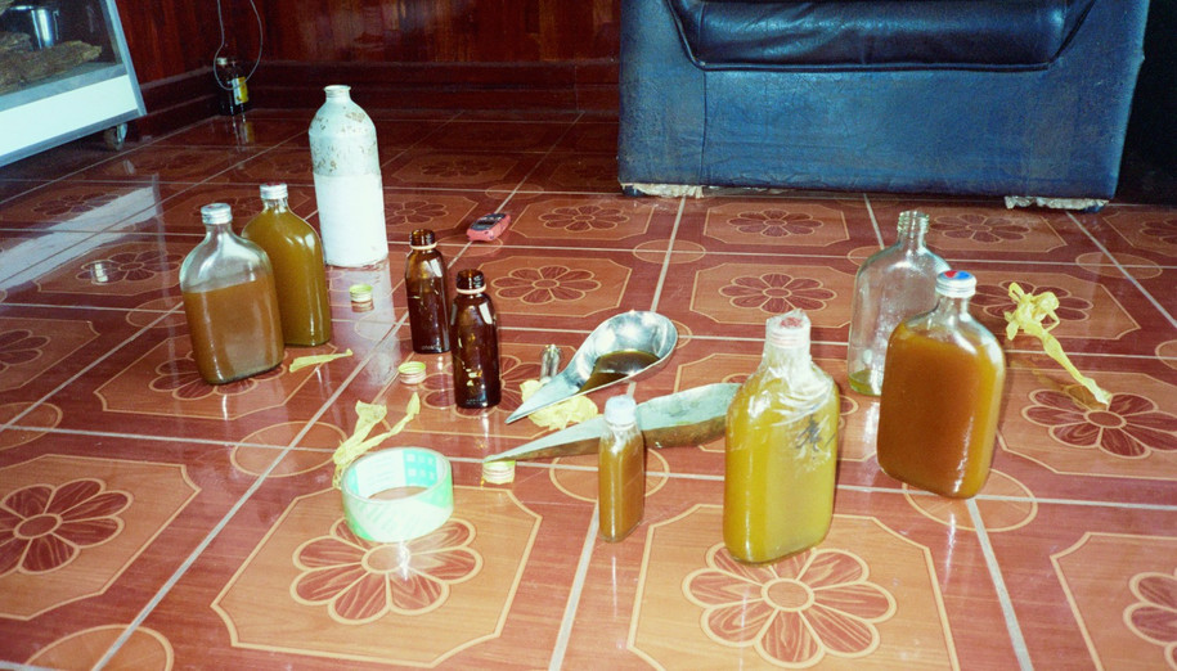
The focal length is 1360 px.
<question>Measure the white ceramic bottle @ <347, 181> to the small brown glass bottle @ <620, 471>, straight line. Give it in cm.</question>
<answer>About 76.2 cm.</answer>
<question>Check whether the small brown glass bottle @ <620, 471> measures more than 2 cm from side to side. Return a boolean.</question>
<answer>True</answer>
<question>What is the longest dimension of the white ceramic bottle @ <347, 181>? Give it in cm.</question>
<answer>About 23.1 cm.</answer>
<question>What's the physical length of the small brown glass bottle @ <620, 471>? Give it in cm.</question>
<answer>About 11.9 cm.</answer>
